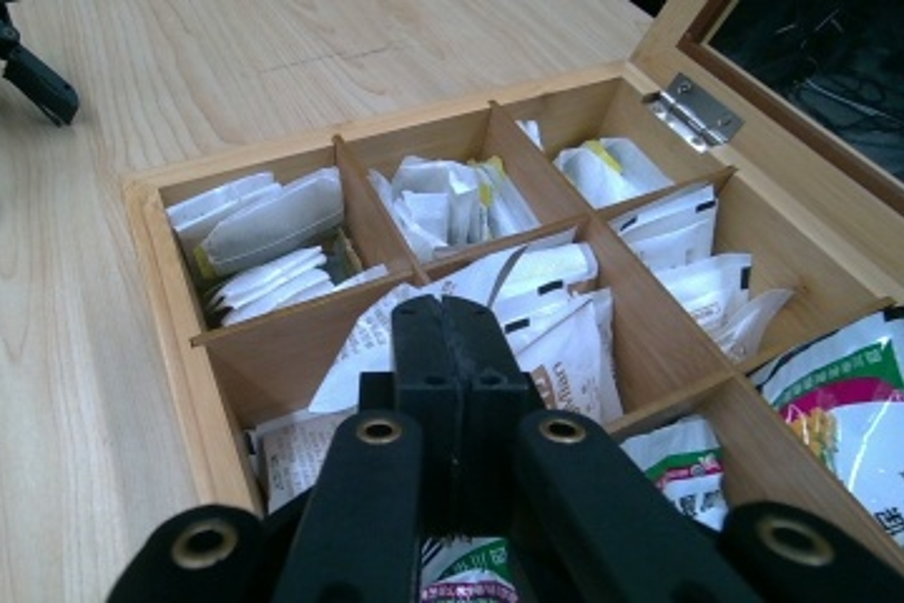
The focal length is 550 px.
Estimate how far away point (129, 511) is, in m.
0.199
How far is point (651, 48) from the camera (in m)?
0.248
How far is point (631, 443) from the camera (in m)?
0.134
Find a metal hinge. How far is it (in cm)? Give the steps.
Location: (684, 106)
Edge pixels: (678, 131), (708, 94)
Apparent size = √((708 - 678)² + (131 - 94)²) = 48 px
True size ≈ 1.9 cm
Depth = focal length × true size / apparent size = 550 × 1.9 / 48 = 21.8 cm
